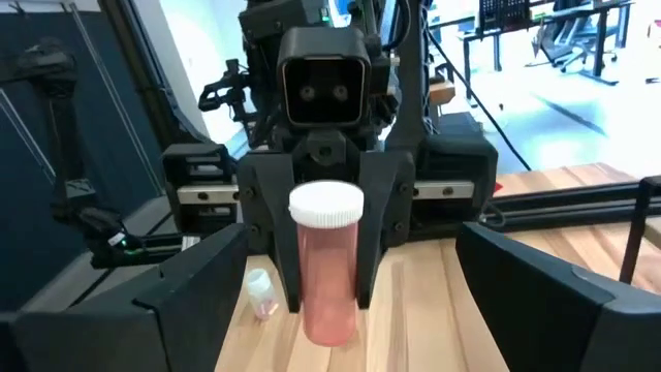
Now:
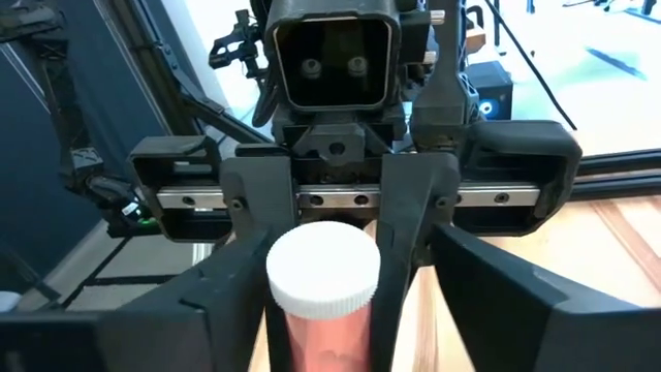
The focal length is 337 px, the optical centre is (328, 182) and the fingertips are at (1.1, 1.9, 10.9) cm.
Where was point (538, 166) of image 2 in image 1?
[471, 167]
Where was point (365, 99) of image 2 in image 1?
[345, 118]
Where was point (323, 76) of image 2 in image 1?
[315, 100]
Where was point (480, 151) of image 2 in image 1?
[430, 157]
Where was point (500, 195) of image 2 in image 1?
[446, 189]
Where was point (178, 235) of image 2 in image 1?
[190, 229]
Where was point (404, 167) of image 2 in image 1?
[376, 160]
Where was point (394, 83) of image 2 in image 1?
[366, 107]
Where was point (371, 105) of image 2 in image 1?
[350, 123]
